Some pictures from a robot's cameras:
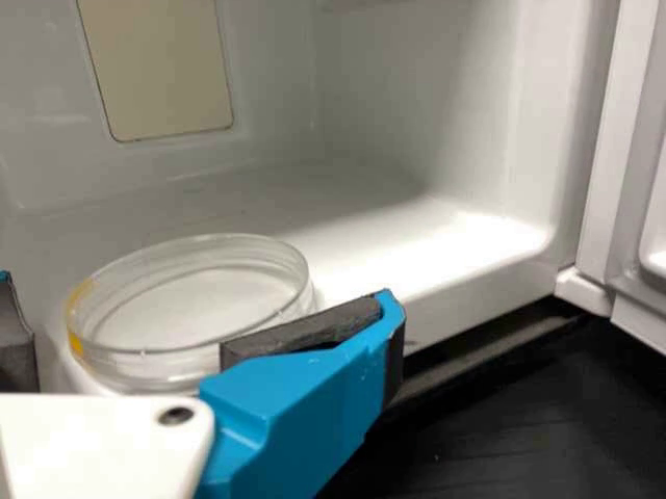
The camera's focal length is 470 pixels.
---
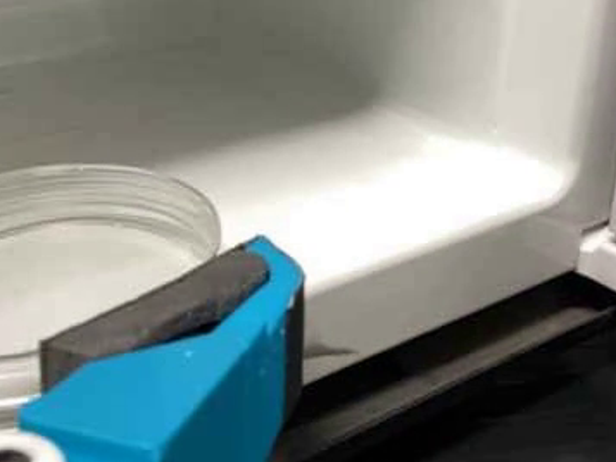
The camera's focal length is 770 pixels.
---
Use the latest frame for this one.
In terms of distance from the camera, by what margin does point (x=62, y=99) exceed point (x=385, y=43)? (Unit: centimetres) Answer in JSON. {"estimate_cm": 5.0}
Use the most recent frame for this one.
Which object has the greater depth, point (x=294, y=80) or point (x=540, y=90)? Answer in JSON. {"estimate": "point (x=294, y=80)"}
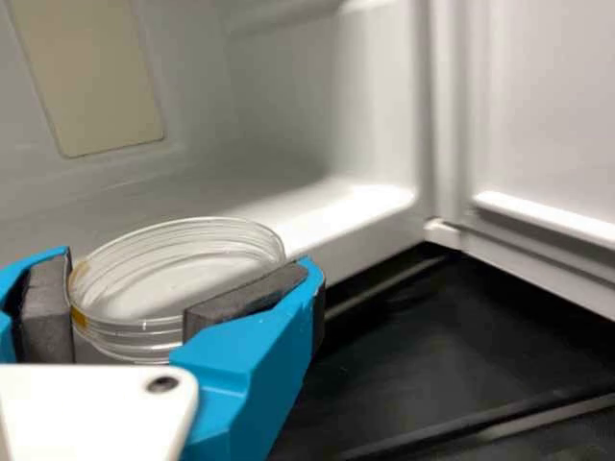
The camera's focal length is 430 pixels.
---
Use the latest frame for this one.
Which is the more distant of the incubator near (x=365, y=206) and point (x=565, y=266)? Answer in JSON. {"estimate": "incubator near (x=365, y=206)"}
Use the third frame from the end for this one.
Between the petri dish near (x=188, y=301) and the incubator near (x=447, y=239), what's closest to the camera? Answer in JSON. {"estimate": "petri dish"}
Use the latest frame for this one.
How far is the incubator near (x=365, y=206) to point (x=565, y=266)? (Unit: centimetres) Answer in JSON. {"estimate_cm": 12.5}
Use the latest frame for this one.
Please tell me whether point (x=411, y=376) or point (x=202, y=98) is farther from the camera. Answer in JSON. {"estimate": "point (x=202, y=98)"}
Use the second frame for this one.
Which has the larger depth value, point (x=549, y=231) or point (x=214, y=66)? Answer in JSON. {"estimate": "point (x=214, y=66)"}
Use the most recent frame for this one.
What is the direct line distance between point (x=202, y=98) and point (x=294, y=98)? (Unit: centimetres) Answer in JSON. {"estimate_cm": 13.8}
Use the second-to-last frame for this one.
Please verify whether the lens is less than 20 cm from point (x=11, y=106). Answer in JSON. {"estimate": false}
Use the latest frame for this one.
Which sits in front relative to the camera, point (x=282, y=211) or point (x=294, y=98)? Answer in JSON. {"estimate": "point (x=282, y=211)"}
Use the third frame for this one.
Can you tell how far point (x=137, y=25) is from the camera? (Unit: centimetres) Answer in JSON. {"estimate_cm": 43.0}
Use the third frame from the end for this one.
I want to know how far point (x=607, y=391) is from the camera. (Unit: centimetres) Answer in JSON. {"estimate_cm": 23.9}
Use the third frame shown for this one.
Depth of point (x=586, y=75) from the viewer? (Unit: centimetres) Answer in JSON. {"estimate_cm": 17.7}
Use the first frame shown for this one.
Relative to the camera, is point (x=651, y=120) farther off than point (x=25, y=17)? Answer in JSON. {"estimate": false}
